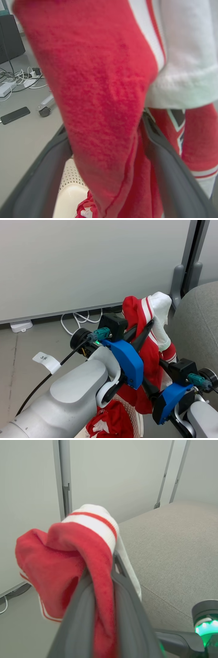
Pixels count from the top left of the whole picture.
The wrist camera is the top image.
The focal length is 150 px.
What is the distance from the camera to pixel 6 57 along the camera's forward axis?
1.668 m

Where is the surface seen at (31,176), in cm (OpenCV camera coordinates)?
(-3.2, 2.8, 6.1)

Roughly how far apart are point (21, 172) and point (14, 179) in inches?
1.40

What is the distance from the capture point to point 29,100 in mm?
1039

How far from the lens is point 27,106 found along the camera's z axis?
3.217 feet

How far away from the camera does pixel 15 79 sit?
1292 mm

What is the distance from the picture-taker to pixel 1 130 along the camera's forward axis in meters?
0.812

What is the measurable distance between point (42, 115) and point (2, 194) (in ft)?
1.445

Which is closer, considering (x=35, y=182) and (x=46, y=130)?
(x=35, y=182)

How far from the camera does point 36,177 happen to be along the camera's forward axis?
61mm

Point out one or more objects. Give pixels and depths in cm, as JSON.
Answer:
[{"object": "cream basket", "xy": [68, 178], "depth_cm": 52.6}]

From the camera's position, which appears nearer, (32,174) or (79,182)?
(32,174)

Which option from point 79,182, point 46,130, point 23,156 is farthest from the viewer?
point 46,130

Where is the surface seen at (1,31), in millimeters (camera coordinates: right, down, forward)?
(-1172, -852, 1568)

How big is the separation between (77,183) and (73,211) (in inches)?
3.40

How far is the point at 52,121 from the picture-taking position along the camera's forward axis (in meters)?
0.850

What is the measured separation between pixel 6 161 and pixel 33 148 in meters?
0.120

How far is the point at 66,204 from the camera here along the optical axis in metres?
0.499
